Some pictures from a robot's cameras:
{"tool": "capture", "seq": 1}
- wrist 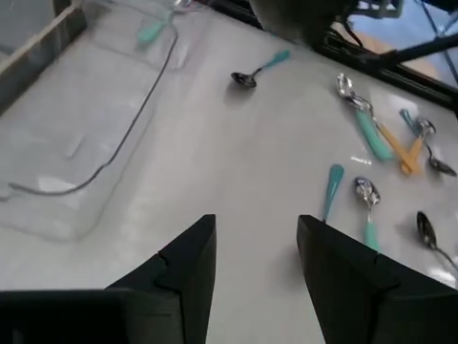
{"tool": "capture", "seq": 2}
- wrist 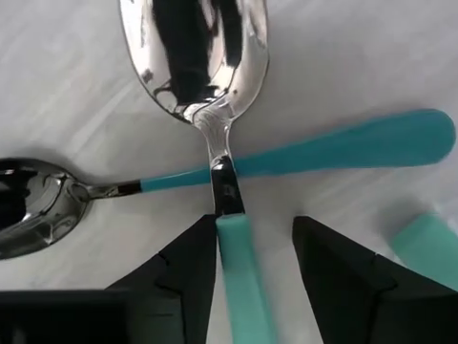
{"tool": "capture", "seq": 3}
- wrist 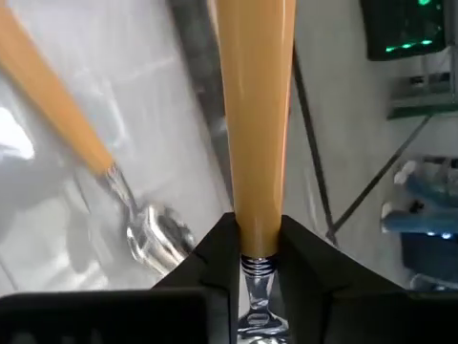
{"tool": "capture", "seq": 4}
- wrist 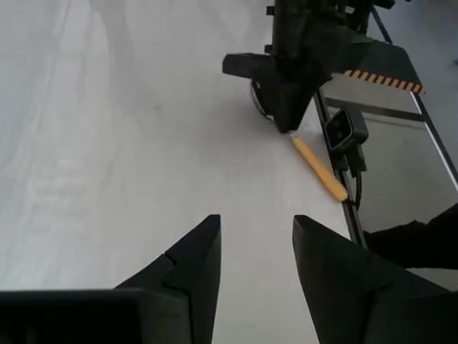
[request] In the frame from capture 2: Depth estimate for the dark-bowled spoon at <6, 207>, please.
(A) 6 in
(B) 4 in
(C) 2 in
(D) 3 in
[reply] B
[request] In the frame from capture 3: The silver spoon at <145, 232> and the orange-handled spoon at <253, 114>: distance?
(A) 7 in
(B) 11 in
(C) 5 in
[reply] A
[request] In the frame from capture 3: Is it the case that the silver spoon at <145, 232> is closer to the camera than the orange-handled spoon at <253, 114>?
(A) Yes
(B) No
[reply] B
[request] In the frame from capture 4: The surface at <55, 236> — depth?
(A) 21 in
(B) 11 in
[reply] B
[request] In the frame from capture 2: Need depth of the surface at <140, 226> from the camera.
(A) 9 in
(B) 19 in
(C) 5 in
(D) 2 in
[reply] C
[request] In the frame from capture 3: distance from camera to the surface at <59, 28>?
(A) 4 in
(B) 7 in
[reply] B
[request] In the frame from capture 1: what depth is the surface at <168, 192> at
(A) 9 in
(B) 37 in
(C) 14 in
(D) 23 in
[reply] C
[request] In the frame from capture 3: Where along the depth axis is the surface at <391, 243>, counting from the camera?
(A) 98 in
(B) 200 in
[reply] A
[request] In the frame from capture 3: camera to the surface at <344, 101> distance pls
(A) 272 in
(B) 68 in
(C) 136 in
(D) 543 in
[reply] B
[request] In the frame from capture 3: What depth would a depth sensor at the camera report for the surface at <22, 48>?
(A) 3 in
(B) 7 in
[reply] B
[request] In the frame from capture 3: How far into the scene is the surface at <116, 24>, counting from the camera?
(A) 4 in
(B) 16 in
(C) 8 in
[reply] C
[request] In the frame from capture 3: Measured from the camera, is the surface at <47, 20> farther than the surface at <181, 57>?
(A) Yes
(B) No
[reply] B
